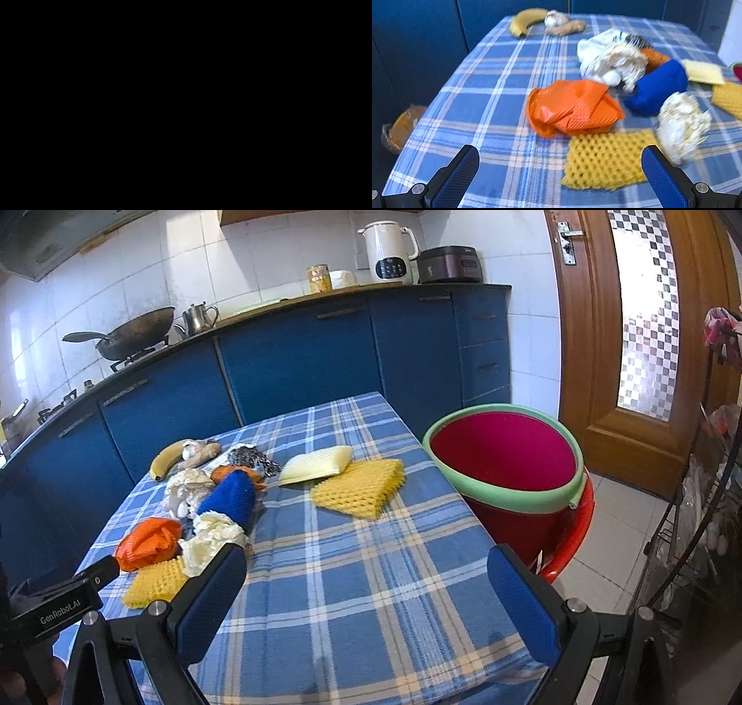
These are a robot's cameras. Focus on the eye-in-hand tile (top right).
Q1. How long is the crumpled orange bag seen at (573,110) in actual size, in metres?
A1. approx. 0.095 metres

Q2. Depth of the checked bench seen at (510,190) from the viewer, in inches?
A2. approx. 5.9 inches

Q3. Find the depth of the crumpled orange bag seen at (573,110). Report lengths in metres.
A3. approx. 0.173 metres

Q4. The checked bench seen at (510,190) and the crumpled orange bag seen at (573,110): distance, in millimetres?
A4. approx. 93 millimetres

